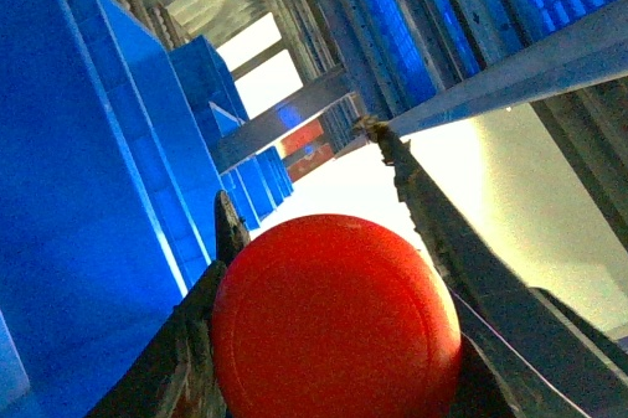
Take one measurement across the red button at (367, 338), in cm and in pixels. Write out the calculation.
Real size ≈ 3.7 cm
Edges: (211, 338), (461, 338)
Size in the image = 461 - 211 = 250 px
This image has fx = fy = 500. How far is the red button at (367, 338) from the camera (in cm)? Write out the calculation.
Depth = focal length · real size / size in the image = 500 · 3.7 / 250 = 7.4 cm
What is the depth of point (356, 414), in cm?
6.8
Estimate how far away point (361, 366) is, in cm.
6.9
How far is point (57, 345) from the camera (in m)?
0.47
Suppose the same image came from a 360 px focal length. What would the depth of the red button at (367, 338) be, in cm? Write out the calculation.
Depth = focal length · real size / size in the image = 360 · 3.7 / 250 = 5.3 cm
